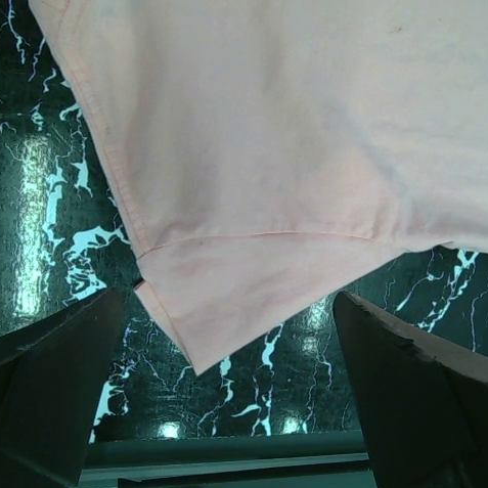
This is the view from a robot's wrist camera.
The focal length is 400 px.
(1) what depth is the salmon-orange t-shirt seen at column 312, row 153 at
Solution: around 26.8cm
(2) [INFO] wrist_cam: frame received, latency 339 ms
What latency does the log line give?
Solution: 339 ms
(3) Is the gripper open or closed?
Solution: It's open
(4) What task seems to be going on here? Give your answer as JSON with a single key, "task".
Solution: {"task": "handling a garment, perhaps to fold it or spread it out"}
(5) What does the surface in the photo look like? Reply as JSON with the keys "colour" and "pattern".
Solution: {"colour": "dark green", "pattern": "marbled with pale veins"}
